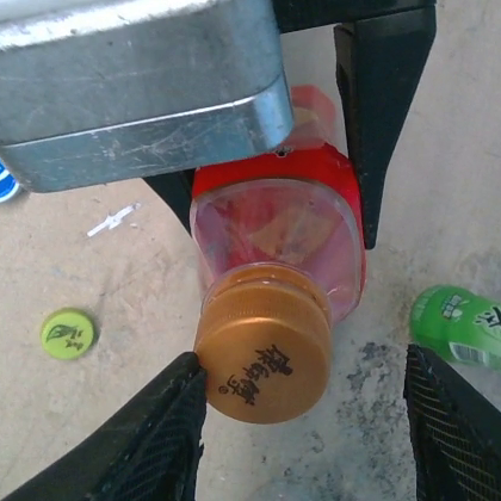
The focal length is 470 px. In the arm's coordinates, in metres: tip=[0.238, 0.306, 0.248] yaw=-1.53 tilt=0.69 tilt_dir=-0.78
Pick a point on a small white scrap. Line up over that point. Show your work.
Small white scrap: pixel (112, 222)
Spot straight below the gripper: (304, 372)
Offset right in the image ≈ -0.003 m
Offset up in the image ≈ 0.021 m
Image right, in the arm's axes = (cos(yaw), sin(yaw)) = (cos(-1.53), sin(-1.53)) = (0.041, -0.999)
Image up, in the arm's axes = (-sin(yaw), cos(yaw)) = (0.999, 0.041)
Move = offset right * image right + offset up * image up = -0.003 * (0.041, -0.999) + 0.021 * (0.999, 0.041) = (0.021, 0.004) m
Goal = tip + move = (0.238, 0.306) + (0.021, 0.004) = (0.259, 0.310) m
Distance to move = sqrt(0.021^2 + 0.004^2) = 0.021 m
Lined up before moving (within 0.02 m)? 0.021 >= 0.02, so no
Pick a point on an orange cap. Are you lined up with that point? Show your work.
Orange cap: pixel (264, 335)
Spot straight below the gripper: (304, 372)
Offset right in the image ≈ -0.008 m
Offset up in the image ≈ 0.008 m
Image right, in the arm's axes = (cos(yaw), sin(yaw)) = (cos(-1.53), sin(-1.53)) = (0.041, -0.999)
Image up, in the arm's axes = (-sin(yaw), cos(yaw)) = (0.999, 0.041)
Move = offset right * image right + offset up * image up = -0.008 * (0.041, -0.999) + 0.008 * (0.999, 0.041) = (0.008, 0.008) m
Goal = tip + move = (0.238, 0.306) + (0.008, 0.008) = (0.246, 0.314) m
Distance to move = sqrt(0.008^2 + 0.008^2) = 0.011 m
Lined up (within 0.02 m)? 0.011 < 0.02, so yes
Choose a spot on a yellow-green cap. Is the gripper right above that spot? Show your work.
Yellow-green cap: pixel (67, 335)
Spot straight below the gripper: (304, 372)
Offset right in the image ≈ -0.032 m
Offset up in the image ≈ -0.046 m (measured in the arm's xy plane; from this camera angle, the point appears above the landing spot)
Image right, in the arm's axes = (cos(yaw), sin(yaw)) = (cos(-1.53), sin(-1.53)) = (0.041, -0.999)
Image up, in the arm's axes = (-sin(yaw), cos(yaw)) = (0.999, 0.041)
Move = offset right * image right + offset up * image up = -0.032 * (0.041, -0.999) + (-0.046) * (0.999, 0.041) = (-0.047, 0.030) m
Goal = tip + move = (0.238, 0.306) + (-0.047, 0.030) = (0.191, 0.336) m
Distance to move = sqrt((-0.047)^2 + 0.030^2) = 0.056 m
Lined up (within 0.02 m)? 0.056 >= 0.02, so no
